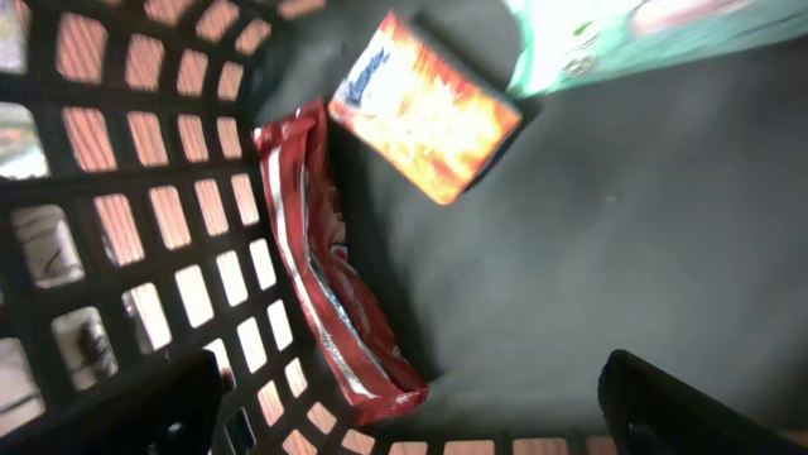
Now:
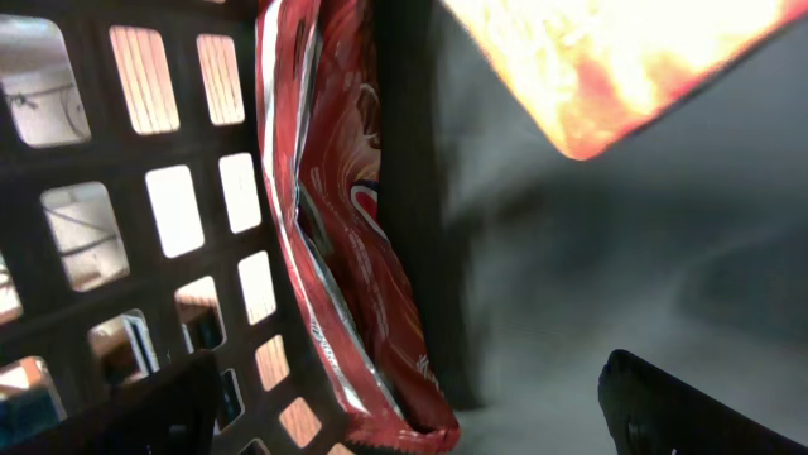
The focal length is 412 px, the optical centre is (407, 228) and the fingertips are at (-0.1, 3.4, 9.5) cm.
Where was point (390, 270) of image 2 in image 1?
[363, 292]
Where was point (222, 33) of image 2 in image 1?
[242, 171]
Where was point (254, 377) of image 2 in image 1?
[286, 387]
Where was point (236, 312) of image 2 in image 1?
[269, 342]
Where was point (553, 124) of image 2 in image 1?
[430, 189]
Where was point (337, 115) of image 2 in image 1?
[319, 207]
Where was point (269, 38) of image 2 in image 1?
[273, 171]
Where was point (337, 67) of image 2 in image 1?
[316, 181]
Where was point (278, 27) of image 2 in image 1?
[279, 165]
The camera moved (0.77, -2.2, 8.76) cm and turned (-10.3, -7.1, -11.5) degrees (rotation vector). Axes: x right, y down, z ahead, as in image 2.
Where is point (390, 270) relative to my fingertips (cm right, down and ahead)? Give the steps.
Same point in image 1: (363, 292)
Lens distortion: small
Corrected for the turn = (363, 292) rotated by (10.3, 7.1, 11.5) degrees = (410, 213)
Shift in y = 213 - 270 = -57 px
Pixels from centre = 213 - 228 = -15 px
Depth = (focal length · move down - pixels from centre · move ahead) / shift = (412 · (-2.2) - (-15) · 8.76) / (-57) = (-906.4 - (-131.4)) / (-57) = -775 / (-57) = 13.6 cm
Right of the camera = (x - centre x) · depth / focal length = (390 - 407) · 13.6 / 412 = -0.6 cm
Down from the camera = (y - centre y) · depth / focal length = (270 - 228) · 13.6 / 412 = 1.4 cm
Offset = (right, down, depth) - fingertips = (-0.6, 1.4, 13.6) - (-0.1, 3.4, 9.5) = (-0.5, -2.0, 4.1) cm
Between the fingers? no
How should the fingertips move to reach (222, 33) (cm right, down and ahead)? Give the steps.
Same point in image 1: (242, 171)
Lens distortion: small
Corrected for the turn = (242, 171) rotated by (10.3, 7.1, 11.5) degrees = (314, 69)
Shift in x = 314 - 222 = 92 px
Pixels from centre = 314 - 407 = -93 px
Depth = (focal length · move right - pixels from centre · move ahead) / shift = (412 · 0.77 - (-93) · 8.76) / 92 = (317.24 - (-814.68)) / 92 = 1131.92 / 92 = 12.3 cm
Right of the camera = (x - centre x) · depth / focal length = (222 - 407) · 12.3 / 412 = -5.5 cm
Down from the camera = (y - centre y) · depth / focal length = (33 - 228) · 12.3 / 412 = -5.8 cm
Offset = (right, down, depth) - fingertips = (-5.5, -5.8, 12.3) - (-0.1, 3.4, 9.5) = (-5.4, -9.2, 2.8) cm
Between the fingers? no
